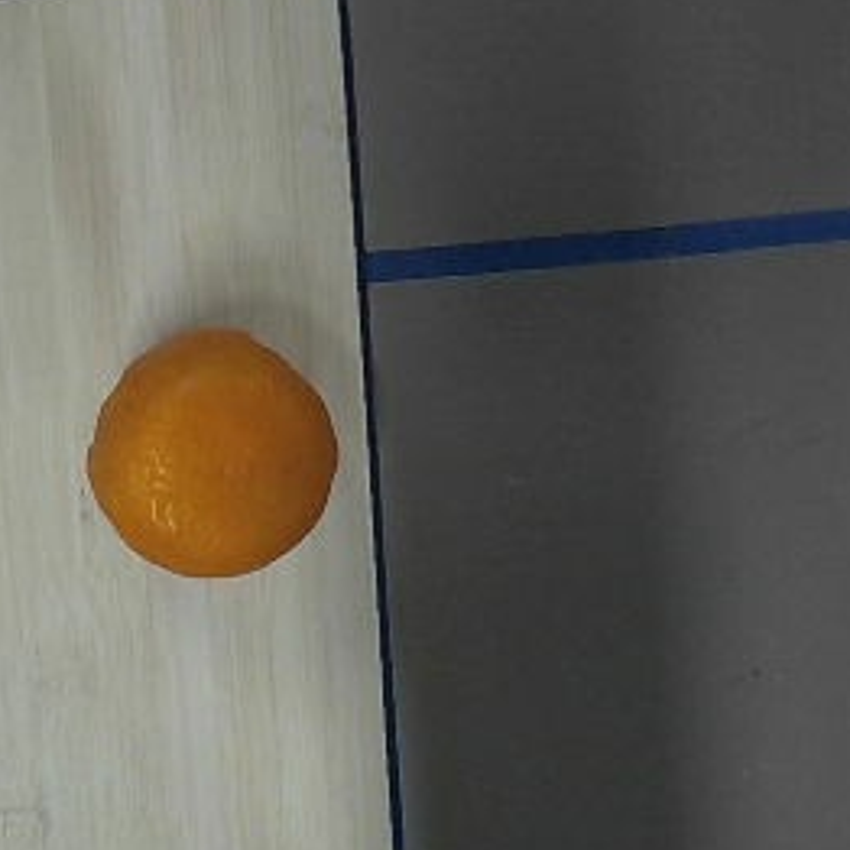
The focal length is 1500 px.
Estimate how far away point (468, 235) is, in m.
0.482
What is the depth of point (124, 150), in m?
0.470
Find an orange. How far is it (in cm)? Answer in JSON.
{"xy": [209, 465], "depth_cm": 41.4}
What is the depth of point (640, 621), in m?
0.503
